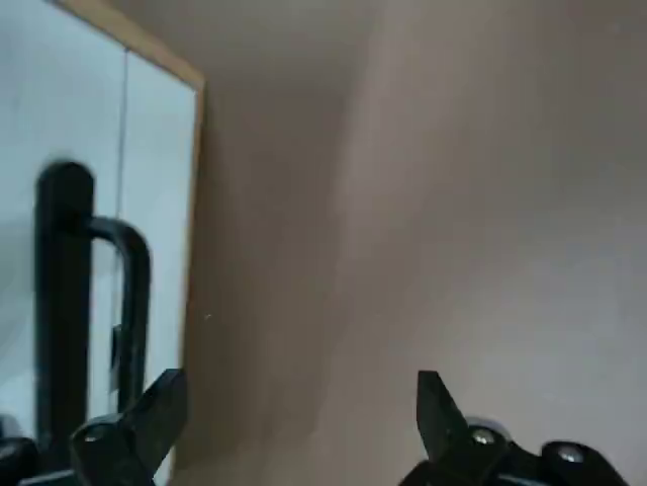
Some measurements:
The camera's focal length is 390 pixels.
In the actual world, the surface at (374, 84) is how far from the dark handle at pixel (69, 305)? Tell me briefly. About 23.5 centimetres.
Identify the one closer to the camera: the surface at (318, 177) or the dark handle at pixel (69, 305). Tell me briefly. The dark handle at pixel (69, 305) is closer.
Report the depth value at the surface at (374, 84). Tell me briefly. Maybe 28.4 centimetres.
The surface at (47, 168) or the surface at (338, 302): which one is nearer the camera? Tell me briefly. The surface at (47, 168) is nearer the lens.
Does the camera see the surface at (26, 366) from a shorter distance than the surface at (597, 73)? yes
